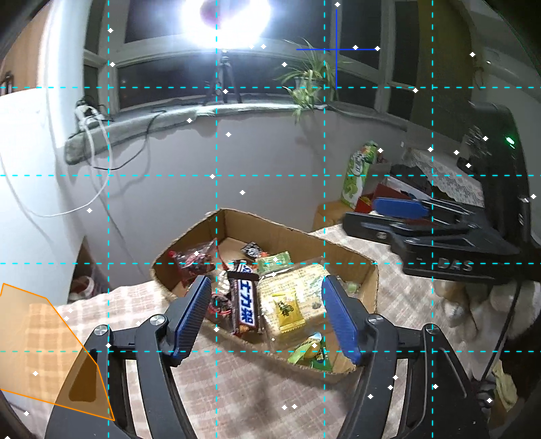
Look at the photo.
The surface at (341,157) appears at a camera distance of 84 cm.
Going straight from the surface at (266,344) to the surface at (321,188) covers 77 cm.
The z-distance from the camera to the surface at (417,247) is 9 cm.
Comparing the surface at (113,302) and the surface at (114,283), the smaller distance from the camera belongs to the surface at (113,302).
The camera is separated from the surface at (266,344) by 22 cm.
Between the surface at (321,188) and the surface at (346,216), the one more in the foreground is the surface at (346,216).
